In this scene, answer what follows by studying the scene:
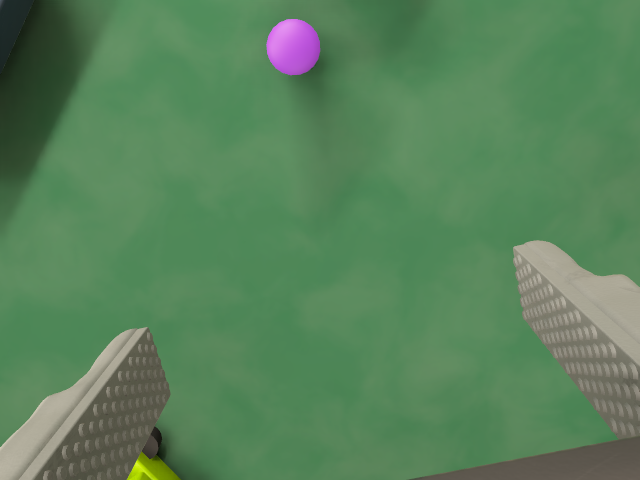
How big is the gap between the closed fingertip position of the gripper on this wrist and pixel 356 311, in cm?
20.0

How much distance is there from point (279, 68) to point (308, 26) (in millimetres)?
22

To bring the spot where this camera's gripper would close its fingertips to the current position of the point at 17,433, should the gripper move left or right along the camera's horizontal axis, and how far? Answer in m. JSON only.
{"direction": "left", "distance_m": 0.071}

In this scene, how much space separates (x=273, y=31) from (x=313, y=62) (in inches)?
0.86

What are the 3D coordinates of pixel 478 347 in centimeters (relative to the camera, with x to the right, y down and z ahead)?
(10.2, 6.9, 38.8)

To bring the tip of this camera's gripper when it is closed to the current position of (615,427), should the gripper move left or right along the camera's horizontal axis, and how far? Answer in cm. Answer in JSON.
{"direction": "right", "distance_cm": 5.4}

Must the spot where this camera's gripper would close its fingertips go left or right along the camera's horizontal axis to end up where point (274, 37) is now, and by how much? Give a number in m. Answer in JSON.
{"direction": "left", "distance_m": 0.025}

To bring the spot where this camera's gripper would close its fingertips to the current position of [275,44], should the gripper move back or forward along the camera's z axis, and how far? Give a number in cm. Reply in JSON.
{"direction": "forward", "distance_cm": 8.4}

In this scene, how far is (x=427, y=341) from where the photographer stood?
387 mm

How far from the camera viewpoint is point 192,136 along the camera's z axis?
0.353 meters

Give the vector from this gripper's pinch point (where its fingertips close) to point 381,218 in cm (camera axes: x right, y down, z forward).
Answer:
(3.3, -3.8, 18.2)

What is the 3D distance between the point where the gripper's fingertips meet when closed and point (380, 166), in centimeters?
18.9

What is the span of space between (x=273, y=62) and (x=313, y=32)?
22 mm

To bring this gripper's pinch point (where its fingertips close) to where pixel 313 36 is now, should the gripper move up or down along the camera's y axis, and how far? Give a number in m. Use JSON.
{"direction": "up", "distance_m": 0.115}

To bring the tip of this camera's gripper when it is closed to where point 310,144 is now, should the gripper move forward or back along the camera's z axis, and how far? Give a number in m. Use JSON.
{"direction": "forward", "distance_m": 0.170}

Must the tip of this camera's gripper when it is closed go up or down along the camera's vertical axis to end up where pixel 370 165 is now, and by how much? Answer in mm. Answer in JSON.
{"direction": "up", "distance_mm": 69}

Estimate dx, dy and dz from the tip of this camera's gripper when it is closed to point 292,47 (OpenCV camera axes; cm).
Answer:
(-1.7, -11.0, 8.4)

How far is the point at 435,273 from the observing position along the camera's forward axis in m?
0.375

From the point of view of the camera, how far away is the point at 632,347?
109 millimetres

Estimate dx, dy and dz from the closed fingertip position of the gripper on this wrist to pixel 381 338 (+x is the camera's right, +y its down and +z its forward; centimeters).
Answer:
(3.5, 3.8, 20.3)
